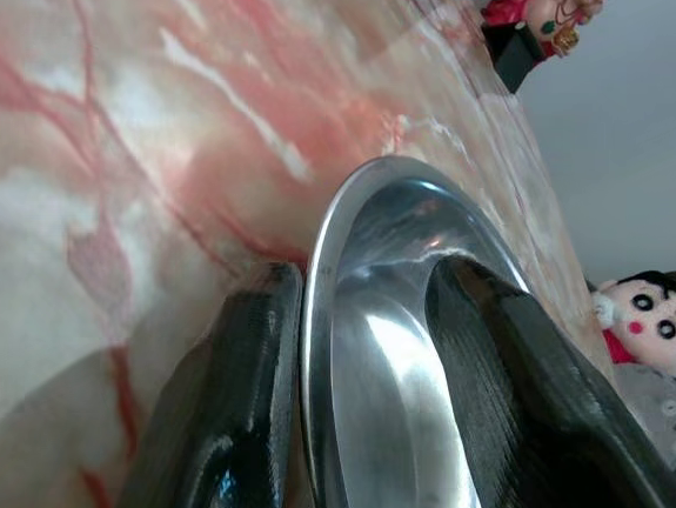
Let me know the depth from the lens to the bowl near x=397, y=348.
It's 6.8 inches away.
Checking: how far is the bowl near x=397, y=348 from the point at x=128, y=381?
About 3.9 inches.
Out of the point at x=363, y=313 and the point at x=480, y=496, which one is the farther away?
the point at x=363, y=313
